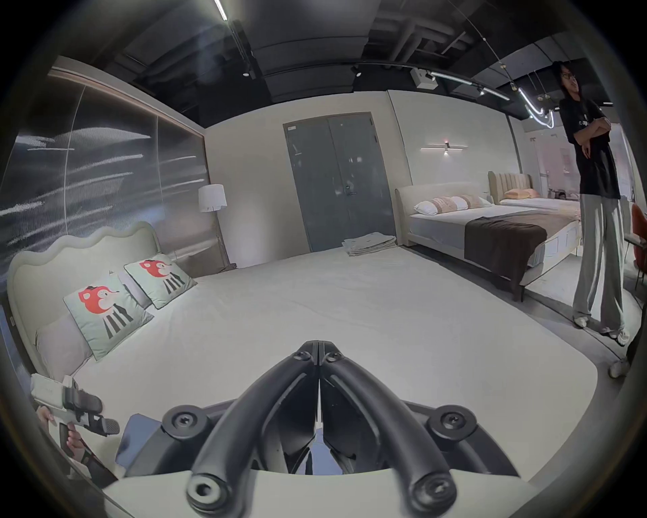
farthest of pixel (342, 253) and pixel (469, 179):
Pixel (469, 179)
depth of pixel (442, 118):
2.48 m
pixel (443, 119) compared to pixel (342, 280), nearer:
Pixel (342, 280)
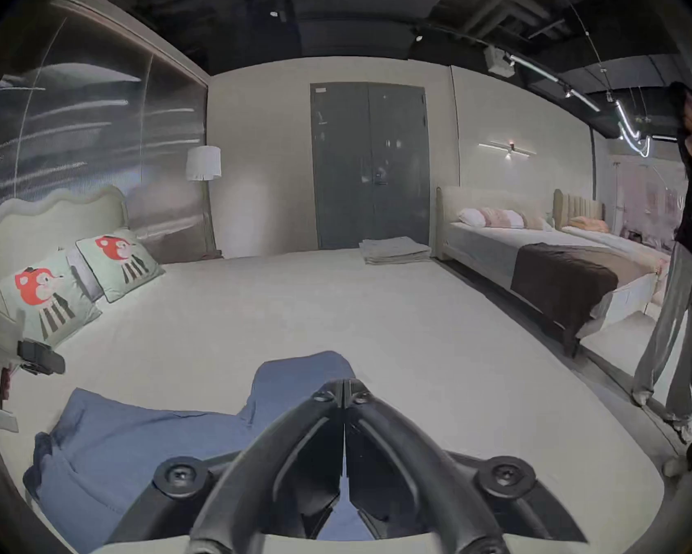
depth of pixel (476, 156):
2.55 m
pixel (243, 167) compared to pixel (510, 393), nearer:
Pixel (510, 393)
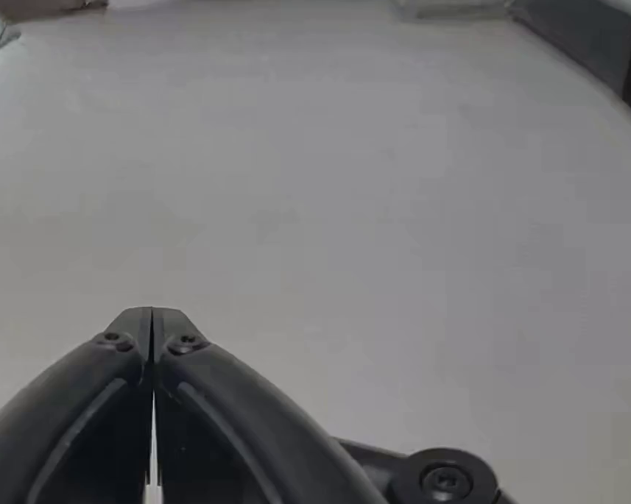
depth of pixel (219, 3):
1.01 m
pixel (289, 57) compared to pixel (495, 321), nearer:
Pixel (495, 321)
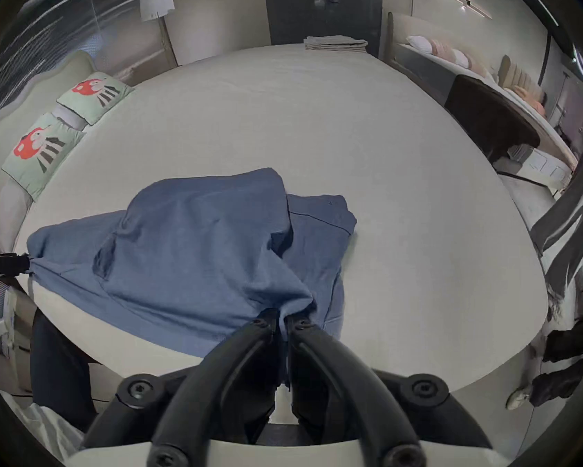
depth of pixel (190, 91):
0.43 m
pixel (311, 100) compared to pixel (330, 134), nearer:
Pixel (330, 134)
